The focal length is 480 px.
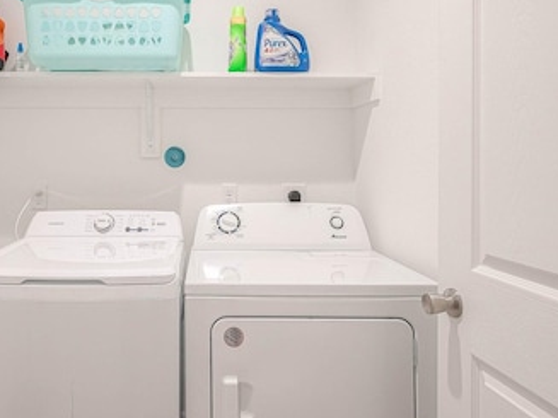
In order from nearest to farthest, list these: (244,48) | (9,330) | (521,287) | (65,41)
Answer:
(521,287)
(9,330)
(65,41)
(244,48)

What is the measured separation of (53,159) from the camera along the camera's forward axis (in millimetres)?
2052

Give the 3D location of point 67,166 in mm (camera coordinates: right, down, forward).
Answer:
(-983, -197, 2066)

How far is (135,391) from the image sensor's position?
1353mm

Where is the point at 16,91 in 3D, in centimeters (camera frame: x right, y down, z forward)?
(-121, -54, 198)

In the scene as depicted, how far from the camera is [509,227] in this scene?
0.94m

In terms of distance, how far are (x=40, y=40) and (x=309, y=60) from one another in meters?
1.19

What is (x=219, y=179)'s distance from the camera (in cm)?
221

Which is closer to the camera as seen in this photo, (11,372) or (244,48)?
(11,372)

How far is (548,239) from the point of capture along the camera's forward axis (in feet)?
2.79

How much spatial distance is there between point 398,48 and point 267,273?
971 millimetres

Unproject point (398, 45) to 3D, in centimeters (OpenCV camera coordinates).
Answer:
(42, -61, 185)

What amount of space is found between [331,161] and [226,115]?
54 centimetres

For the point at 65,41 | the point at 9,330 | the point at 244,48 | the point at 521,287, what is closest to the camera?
the point at 521,287

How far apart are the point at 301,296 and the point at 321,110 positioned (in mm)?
1101

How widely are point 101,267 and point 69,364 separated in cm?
28

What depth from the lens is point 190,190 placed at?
2186 mm

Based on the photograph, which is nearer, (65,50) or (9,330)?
(9,330)

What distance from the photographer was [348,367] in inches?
57.8

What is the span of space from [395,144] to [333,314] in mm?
744

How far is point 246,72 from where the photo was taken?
1979 millimetres

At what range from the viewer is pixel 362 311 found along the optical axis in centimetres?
147
